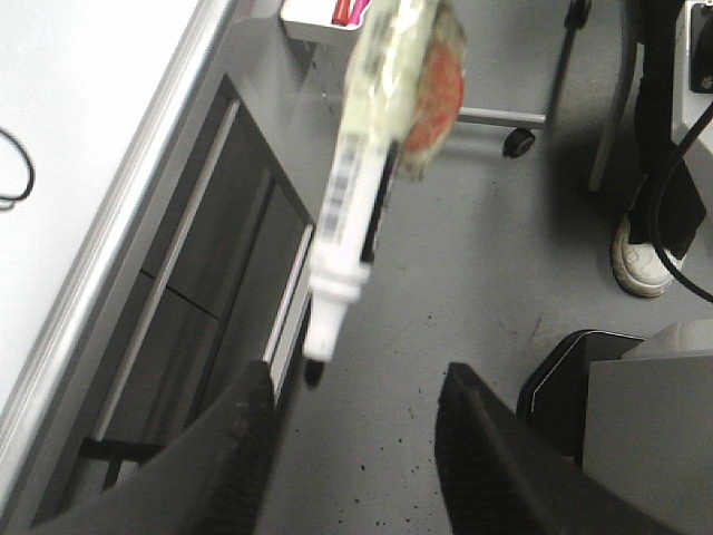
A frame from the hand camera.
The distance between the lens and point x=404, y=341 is 109.1cm.
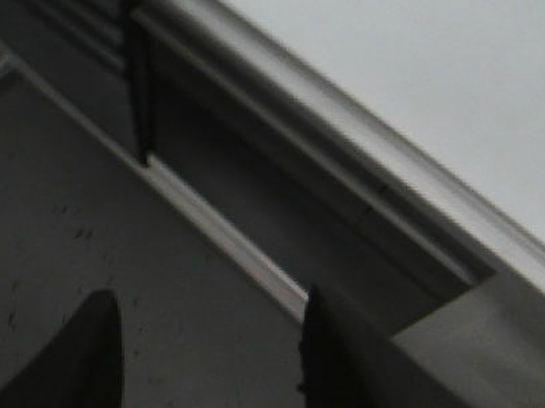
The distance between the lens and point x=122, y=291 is 110.8cm.
